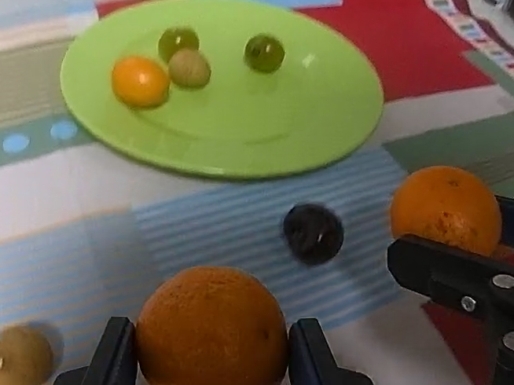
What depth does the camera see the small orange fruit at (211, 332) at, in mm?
approximately 102 mm
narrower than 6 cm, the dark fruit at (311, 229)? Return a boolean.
true
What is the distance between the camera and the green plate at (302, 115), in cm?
approximately 30.1 cm
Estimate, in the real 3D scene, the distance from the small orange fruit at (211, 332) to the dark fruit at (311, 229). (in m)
approximately 0.127 m
